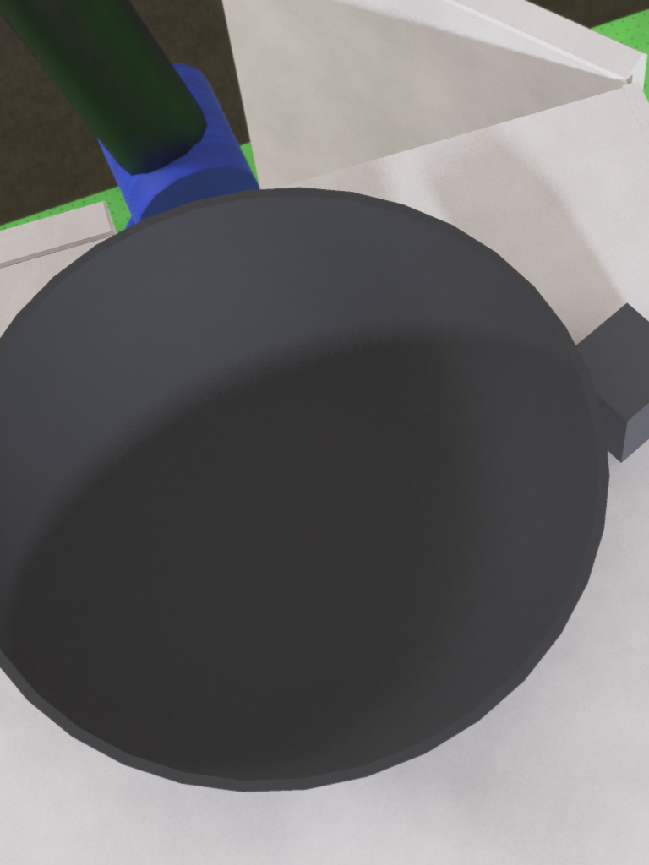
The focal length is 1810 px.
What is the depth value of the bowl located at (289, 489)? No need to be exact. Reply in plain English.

I'd estimate 54 cm.

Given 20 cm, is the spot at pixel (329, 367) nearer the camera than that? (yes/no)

No.

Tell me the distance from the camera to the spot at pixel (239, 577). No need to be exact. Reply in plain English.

It's about 53 cm away.

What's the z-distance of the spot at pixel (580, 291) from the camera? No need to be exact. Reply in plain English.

Roughly 57 cm from the viewpoint.

